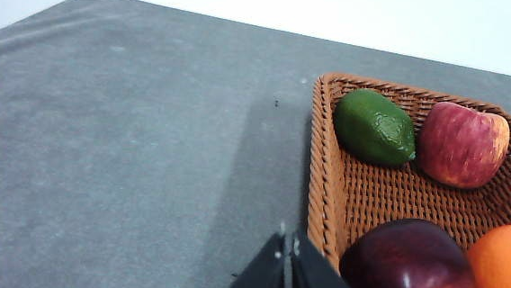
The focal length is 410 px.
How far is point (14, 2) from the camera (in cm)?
71.5
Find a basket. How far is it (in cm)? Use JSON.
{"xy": [355, 195], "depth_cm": 33.3}
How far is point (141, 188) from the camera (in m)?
0.311
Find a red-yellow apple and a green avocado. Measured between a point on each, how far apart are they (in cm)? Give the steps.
Red-yellow apple: at (463, 141), depth ≈ 33.1 cm
Green avocado: at (373, 128), depth ≈ 35.2 cm
Difference across the image ≈ 6.9 cm
Depth difference = 35.2 − 33.1 = 2.1 cm
Distance = √(difference across the image² + depth difference²) = √(6.9² + 2.1²) = 7.2 cm
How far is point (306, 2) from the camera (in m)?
0.691
